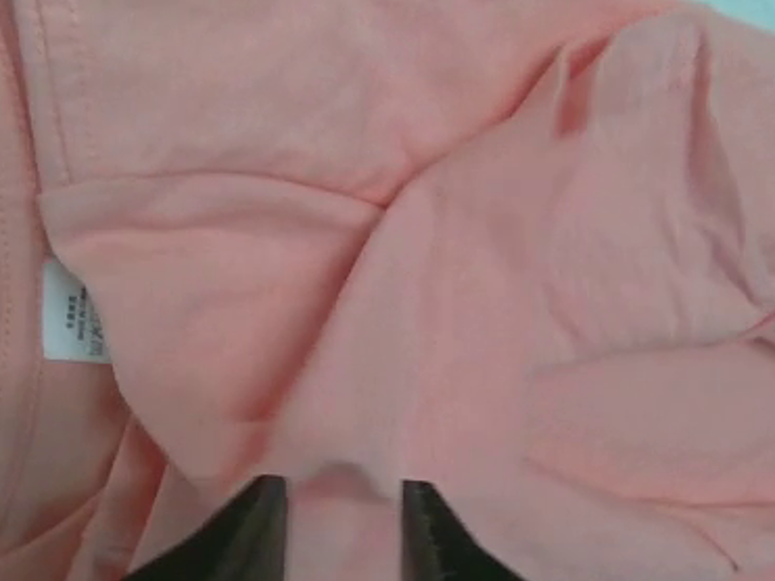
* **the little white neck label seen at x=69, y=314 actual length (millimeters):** 20
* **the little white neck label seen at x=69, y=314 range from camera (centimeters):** 19.9
